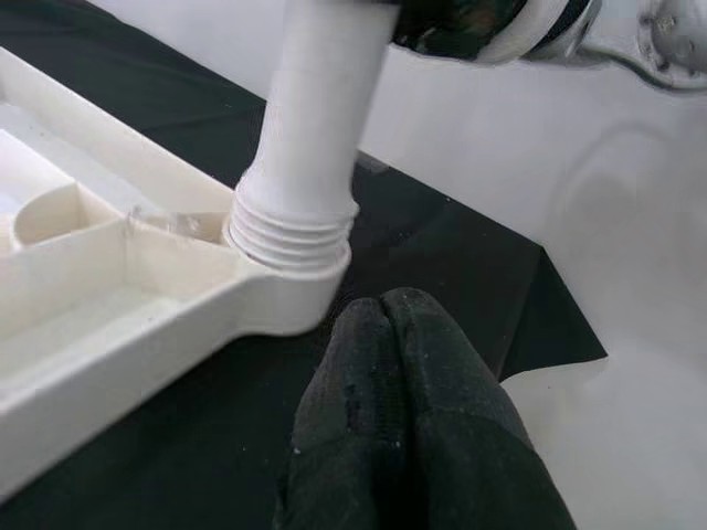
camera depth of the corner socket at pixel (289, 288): 8 inches
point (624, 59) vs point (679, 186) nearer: point (624, 59)
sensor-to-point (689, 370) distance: 15 inches
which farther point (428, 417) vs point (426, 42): point (426, 42)
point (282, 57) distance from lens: 7 inches
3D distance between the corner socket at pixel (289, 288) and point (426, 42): 5 inches
